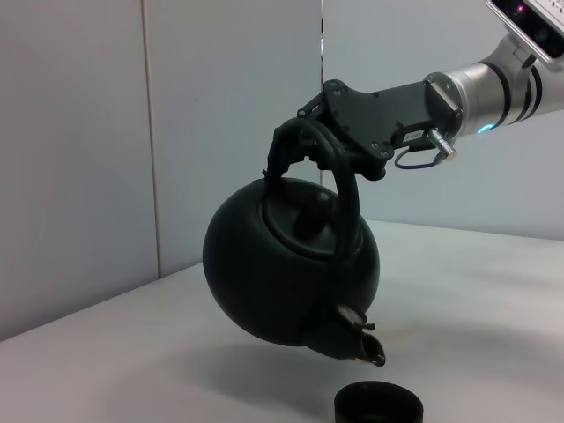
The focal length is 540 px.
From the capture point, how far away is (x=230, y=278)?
32.5 cm

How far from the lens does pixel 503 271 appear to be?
0.641 meters

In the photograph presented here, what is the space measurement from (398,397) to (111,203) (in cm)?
36.2

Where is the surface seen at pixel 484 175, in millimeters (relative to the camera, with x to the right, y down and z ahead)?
(315, -57, 819)

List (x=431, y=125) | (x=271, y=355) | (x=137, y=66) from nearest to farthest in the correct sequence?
1. (x=431, y=125)
2. (x=271, y=355)
3. (x=137, y=66)

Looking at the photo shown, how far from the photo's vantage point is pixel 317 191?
34.6cm

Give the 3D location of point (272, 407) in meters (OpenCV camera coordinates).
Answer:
(-0.002, 0.131, 0.365)

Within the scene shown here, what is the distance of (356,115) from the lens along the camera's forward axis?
0.355 m

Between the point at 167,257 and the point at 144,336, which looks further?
the point at 167,257

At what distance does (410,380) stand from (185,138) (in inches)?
15.22

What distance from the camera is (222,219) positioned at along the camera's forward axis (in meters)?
0.339

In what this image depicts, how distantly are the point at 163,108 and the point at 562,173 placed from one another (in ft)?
1.824

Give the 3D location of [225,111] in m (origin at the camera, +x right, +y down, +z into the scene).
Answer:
(-0.066, -0.134, 0.701)

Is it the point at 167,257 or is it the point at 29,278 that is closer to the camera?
the point at 29,278

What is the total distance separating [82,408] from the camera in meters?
0.370

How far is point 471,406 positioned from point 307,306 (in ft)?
0.473

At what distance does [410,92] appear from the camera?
383 mm

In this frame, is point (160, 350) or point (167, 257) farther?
point (167, 257)

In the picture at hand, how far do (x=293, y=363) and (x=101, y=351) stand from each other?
163 mm

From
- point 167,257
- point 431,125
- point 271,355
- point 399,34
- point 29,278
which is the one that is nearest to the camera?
point 431,125

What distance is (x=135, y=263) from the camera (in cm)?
60.5

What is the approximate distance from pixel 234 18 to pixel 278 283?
48.1 cm

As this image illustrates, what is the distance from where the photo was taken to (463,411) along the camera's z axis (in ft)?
1.174
